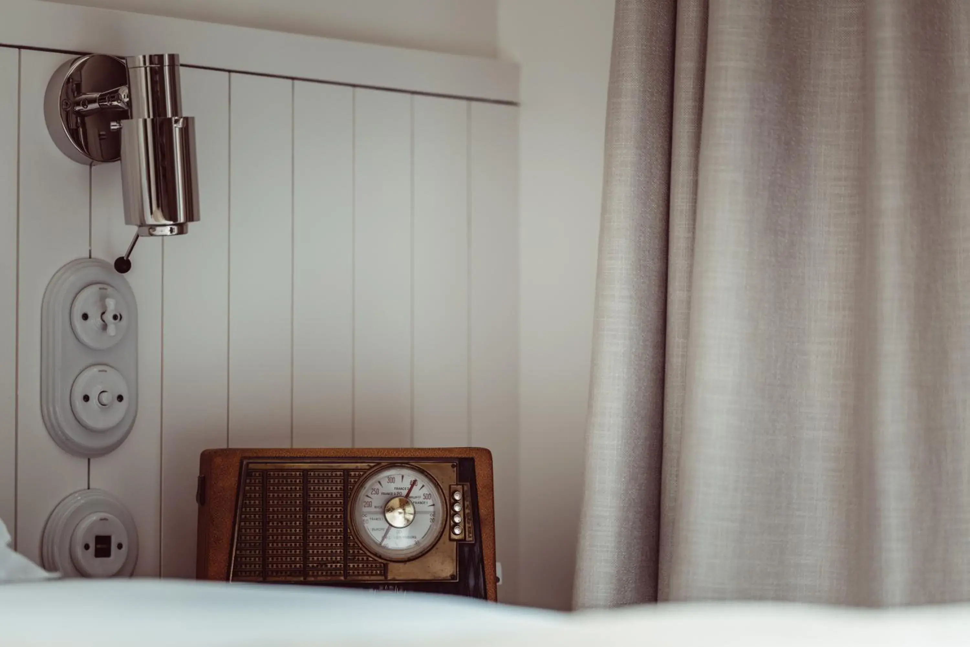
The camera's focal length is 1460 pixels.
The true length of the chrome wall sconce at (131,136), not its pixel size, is 0.17 m.
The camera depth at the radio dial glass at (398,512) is 1.27 m.
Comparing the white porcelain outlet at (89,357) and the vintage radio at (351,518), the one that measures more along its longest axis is the vintage radio.
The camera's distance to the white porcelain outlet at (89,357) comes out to 1.32 m.
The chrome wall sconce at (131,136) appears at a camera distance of 1.24 m.
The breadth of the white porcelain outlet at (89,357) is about 0.09 m.
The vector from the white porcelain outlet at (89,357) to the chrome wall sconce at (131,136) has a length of 0.21 m.
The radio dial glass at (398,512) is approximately 0.08 m in width.
